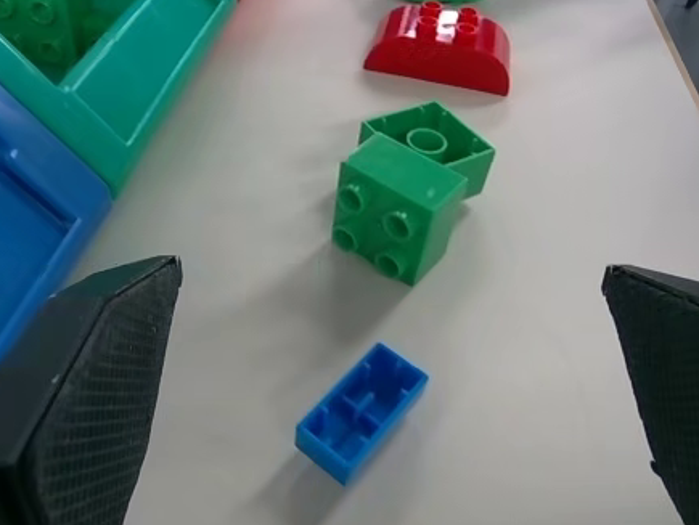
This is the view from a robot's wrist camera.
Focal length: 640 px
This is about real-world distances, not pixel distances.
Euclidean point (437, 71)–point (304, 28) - 3 inches
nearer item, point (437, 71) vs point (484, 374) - Point (484, 374)
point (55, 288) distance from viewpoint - 6 inches
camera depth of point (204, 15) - 9 inches
